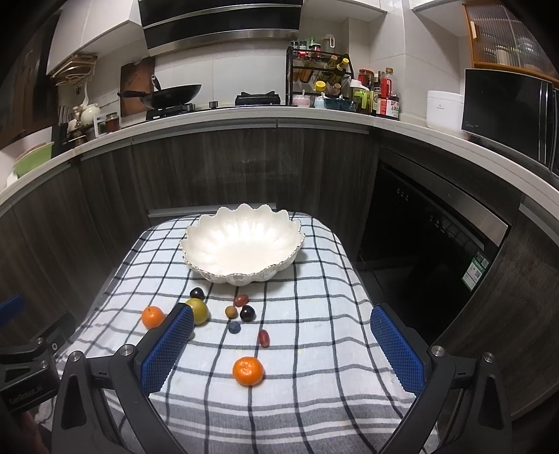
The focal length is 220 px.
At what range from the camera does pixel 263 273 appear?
15.43 inches

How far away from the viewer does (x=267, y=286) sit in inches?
17.38

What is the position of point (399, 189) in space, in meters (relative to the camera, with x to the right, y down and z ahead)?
(0.392, -0.171, 0.640)

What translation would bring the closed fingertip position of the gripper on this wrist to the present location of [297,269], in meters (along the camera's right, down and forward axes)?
(0.031, 0.029, 0.354)

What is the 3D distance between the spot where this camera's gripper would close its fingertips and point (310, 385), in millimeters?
215

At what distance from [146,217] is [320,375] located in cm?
94.5

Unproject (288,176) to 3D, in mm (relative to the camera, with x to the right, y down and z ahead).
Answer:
(20, -249, 813)

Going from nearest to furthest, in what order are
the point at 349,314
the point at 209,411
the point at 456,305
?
the point at 209,411, the point at 349,314, the point at 456,305

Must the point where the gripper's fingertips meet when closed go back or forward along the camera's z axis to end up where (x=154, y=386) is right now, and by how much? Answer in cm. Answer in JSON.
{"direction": "back", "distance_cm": 7.0}

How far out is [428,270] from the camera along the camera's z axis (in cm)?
51.6

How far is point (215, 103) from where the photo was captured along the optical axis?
71.4 cm

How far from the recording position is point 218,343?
321 mm

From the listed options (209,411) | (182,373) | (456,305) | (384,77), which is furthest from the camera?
(384,77)

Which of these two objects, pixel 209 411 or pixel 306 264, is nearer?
pixel 209 411

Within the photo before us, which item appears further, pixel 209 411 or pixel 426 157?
pixel 426 157

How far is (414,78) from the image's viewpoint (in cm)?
59.8

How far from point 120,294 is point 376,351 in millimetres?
538

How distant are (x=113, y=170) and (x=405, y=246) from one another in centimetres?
119.6

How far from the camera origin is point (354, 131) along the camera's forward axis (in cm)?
72.1

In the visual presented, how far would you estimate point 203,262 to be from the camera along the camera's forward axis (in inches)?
18.97

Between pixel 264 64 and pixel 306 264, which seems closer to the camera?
pixel 306 264

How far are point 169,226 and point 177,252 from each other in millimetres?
157

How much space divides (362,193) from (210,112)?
27.31 inches

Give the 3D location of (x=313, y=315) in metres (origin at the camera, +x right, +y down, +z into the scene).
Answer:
(0.056, 0.137, 0.376)

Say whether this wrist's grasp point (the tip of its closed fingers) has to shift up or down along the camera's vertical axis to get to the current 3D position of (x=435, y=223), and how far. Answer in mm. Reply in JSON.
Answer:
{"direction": "up", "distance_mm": 82}

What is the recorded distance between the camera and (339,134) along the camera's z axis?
727 mm

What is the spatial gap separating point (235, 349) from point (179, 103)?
105.6 centimetres
